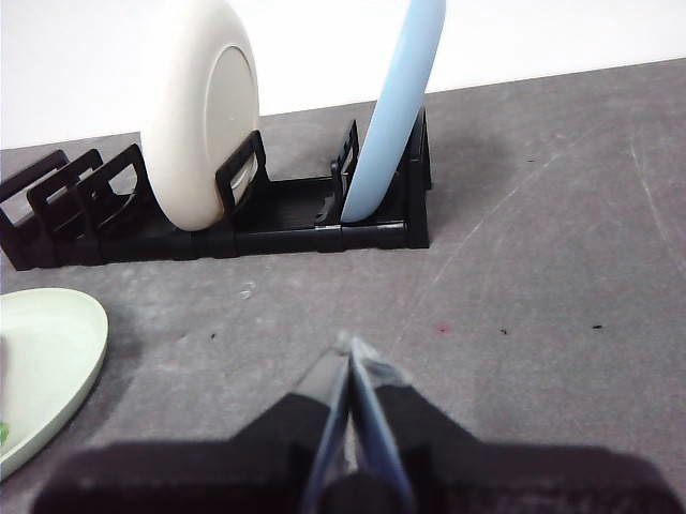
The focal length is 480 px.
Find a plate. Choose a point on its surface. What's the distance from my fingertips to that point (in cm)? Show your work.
Where the fingertips would meet: at (351, 348), depth ≈ 13.4 cm
Plate: at (401, 99), depth ≈ 30.9 cm
Forward = object depth − fingertip depth = 30.9 − 13.4 = 17.5 cm
Right of the fingertips ≈ 3.2 cm
Down from the fingertips ≈ -12.6 cm
Total distance = √(forward² + right² + down²) = √(17.5² + 3.2² + (-12.6)²) = 21.8 cm
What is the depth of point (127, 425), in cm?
29.0
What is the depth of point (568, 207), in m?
0.402
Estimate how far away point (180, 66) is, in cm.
33.7
